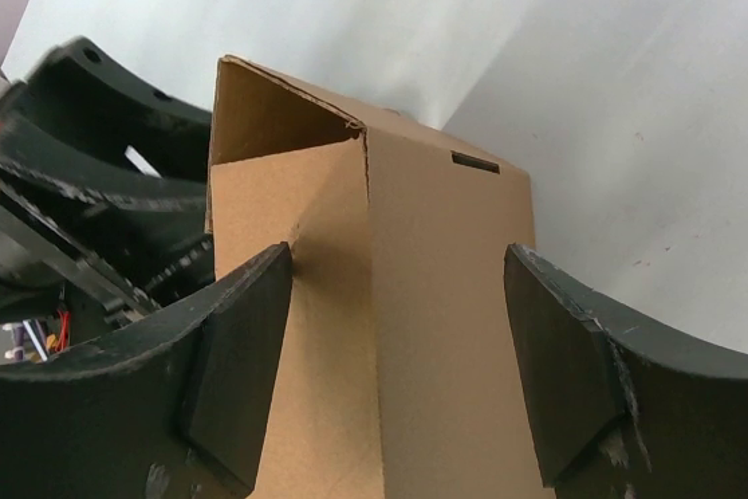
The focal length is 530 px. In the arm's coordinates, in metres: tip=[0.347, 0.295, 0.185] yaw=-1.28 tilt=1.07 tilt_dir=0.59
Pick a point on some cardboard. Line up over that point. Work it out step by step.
Cardboard: pixel (400, 412)
Going straight down, the gripper lands at: (397, 253)
Gap right in the image ≈ 0.002 m
Gap up in the image ≈ -0.042 m
Image right, in the arm's axes = (cos(yaw), sin(yaw)) = (cos(-1.28), sin(-1.28)) = (0.287, -0.958)
Image up, in the arm's axes = (-sin(yaw), cos(yaw)) = (0.958, 0.287)
Move = gap right × image right + gap up × image up = 0.002 × (0.287, -0.958) + (-0.042) × (0.958, 0.287) = (-0.040, -0.014) m
Target = tip + move = (0.347, 0.295) + (-0.040, -0.014) = (0.307, 0.281) m
Distance to move = √((-0.040)² + (-0.014)²) = 0.042 m
Lined up before the move (within 0.02 m)? 0.042 ≥ 0.02, so no
